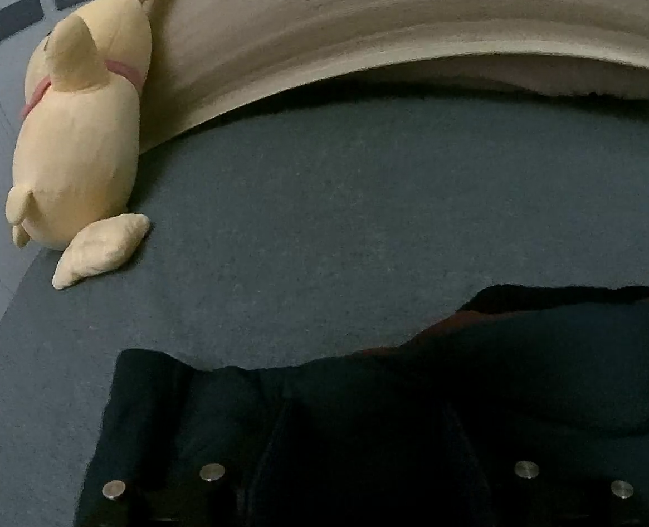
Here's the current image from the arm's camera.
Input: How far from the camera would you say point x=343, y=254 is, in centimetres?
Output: Close to 19.5 centimetres.
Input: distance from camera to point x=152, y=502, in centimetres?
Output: 6.5 centimetres, roughly.
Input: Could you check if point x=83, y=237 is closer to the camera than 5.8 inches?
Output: No.
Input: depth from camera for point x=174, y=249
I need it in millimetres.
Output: 236 millimetres from the camera.
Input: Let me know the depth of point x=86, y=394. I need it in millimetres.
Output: 165 millimetres.
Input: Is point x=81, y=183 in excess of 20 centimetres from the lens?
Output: Yes.
